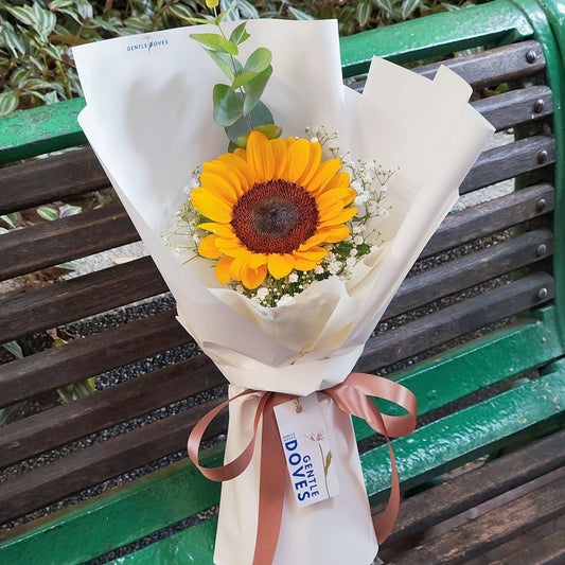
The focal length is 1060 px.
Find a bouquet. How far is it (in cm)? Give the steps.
Pixel: (282, 247)
Edge pixels: (248, 22), (324, 561)
Span in the image = √((324 − 248)² + (561 − 22)²) = 544 px
Physical span ≈ 45.9 cm
Distance from the camera = focal length × physical span / span in the image = 1060 × 45.9 / 544 = 89.4 cm
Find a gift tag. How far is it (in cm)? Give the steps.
Pixel: (306, 449)
Edge pixels: (296, 400), (318, 501)
Span in the image = √((318 − 296)² + (501 − 400)²) = 103 px
Physical span ≈ 9.0 cm
Distance from the camera = focal length × physical span / span in the image = 1060 × 9.0 / 103 = 92.6 cm
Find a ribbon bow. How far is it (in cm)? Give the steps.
Pixel: (275, 452)
Edge pixels: (211, 479), (415, 403)
Span in the image = √((415 − 211)² + (479 − 403)²) = 218 px
Physical span ≈ 18.9 cm
Distance from the camera = focal length × physical span / span in the image = 1060 × 18.9 / 218 = 91.9 cm
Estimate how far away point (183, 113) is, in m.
0.92
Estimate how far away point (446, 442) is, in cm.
112.4
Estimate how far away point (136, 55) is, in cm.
88.9
